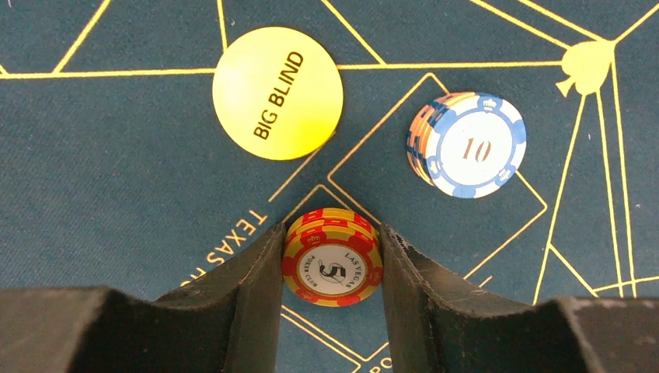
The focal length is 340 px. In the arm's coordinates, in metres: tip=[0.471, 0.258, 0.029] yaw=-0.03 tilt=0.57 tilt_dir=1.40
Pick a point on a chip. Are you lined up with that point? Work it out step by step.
Chip: at (476, 136)
Spot straight below the gripper: (331, 250)
Gap right in the image ~ 0.053 m
Gap up in the image ~ 0.051 m
Image right, in the arm's axes = (cos(yaw), sin(yaw)) = (cos(-0.03), sin(-0.03)) = (1.000, -0.030)
Image up, in the arm's axes = (-sin(yaw), cos(yaw)) = (0.030, 1.000)
Move = gap right * image right + gap up * image up = 0.053 * (1.000, -0.030) + 0.051 * (0.030, 1.000) = (0.055, 0.049) m
Goal = tip + move = (0.471, 0.258) + (0.055, 0.049) = (0.526, 0.307) m
Length of the move = sqrt(0.055**2 + 0.049**2) = 0.074 m
Lined up (within 0.02 m)? 0.074 >= 0.02, so no
